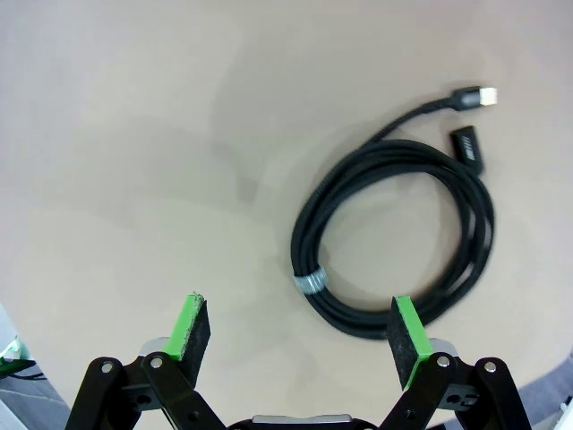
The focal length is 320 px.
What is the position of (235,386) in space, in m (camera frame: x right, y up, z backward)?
(-0.043, -0.137, -0.246)

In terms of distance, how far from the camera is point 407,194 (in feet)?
0.650

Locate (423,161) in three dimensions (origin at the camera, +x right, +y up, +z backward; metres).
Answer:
(0.079, 0.035, -0.177)

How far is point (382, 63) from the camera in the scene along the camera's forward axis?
172 mm

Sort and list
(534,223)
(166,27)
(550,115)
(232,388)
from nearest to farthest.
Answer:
(166,27) → (550,115) → (534,223) → (232,388)

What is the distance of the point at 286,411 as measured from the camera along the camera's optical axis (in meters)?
0.259

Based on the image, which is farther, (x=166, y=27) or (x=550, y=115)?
(x=550, y=115)

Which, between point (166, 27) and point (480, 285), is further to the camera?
point (480, 285)

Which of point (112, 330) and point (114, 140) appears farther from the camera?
point (112, 330)

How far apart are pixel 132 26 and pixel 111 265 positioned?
161 mm

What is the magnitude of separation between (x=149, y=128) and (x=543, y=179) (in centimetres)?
28.5

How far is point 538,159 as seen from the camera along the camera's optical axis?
192 millimetres

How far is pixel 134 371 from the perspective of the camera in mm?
91

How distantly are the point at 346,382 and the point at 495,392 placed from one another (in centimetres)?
19.4

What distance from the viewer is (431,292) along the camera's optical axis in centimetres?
21.4

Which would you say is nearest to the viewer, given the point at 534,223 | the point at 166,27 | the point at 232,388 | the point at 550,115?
the point at 166,27

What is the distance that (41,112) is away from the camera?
0.559ft

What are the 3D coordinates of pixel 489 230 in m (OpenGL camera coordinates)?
(0.135, -0.006, -0.189)

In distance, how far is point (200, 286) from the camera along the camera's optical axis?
0.214 metres

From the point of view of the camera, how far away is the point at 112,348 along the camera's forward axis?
232 millimetres

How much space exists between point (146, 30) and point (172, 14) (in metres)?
0.018

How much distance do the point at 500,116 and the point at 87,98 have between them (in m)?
0.273

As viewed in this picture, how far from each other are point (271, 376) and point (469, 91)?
0.252m
